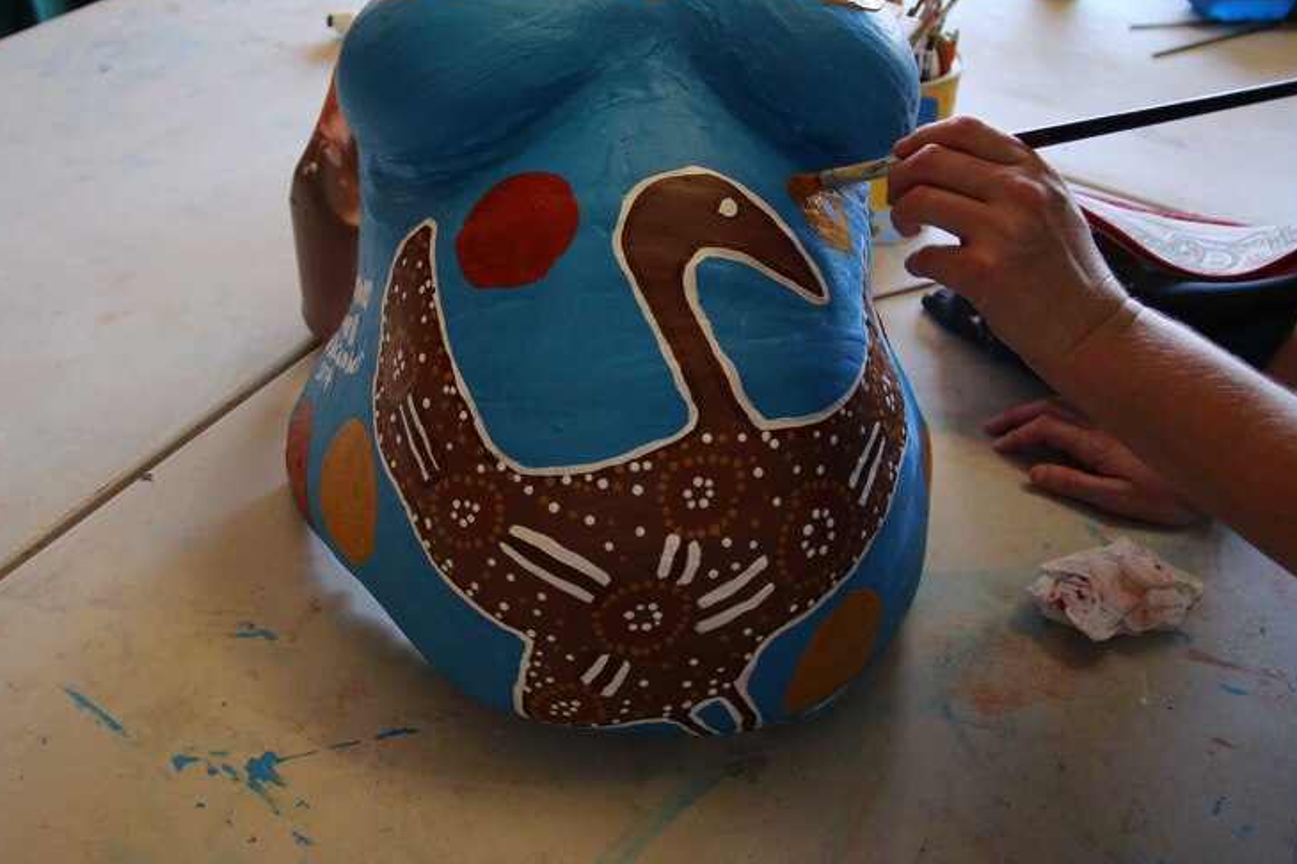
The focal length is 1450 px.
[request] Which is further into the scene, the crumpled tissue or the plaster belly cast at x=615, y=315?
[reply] The crumpled tissue
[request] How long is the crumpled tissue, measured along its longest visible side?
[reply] 96 millimetres
